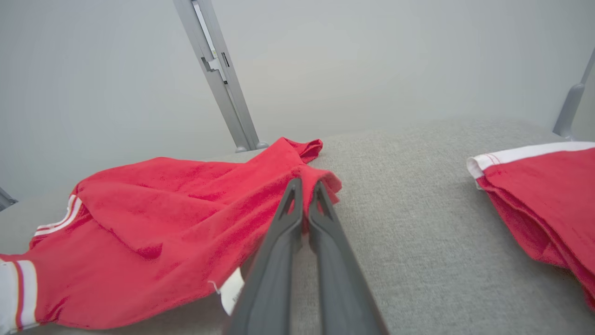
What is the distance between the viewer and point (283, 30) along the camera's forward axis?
1.833ft

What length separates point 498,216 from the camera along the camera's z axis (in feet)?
0.640

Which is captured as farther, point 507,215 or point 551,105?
point 551,105

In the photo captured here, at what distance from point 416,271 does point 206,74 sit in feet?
2.098

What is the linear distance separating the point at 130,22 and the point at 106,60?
0.423 ft

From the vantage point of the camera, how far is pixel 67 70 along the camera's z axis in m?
0.600

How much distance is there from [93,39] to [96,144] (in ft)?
1.061

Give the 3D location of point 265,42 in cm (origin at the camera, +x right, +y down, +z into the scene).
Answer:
(-7.8, -30.7, 57.3)

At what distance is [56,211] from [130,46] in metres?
0.436

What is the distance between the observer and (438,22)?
542 mm

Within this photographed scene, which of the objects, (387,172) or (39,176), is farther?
(39,176)

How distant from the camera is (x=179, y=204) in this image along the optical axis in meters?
0.260

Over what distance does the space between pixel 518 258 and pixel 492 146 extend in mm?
168

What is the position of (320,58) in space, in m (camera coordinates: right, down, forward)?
(0.060, -0.273, 0.591)

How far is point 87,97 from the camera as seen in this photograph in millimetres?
641

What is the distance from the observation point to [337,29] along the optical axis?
555 mm

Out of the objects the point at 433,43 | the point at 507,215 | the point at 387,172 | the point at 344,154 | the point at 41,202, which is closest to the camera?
the point at 507,215

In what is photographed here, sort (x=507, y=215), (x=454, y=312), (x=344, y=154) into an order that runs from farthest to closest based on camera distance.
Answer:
(x=344, y=154), (x=507, y=215), (x=454, y=312)

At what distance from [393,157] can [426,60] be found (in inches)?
17.54

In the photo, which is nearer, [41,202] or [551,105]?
[41,202]

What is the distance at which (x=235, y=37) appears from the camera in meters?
0.568

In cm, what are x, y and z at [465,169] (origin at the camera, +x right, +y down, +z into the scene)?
(18.7, 0.5, 25.2)

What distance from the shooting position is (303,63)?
0.598 meters
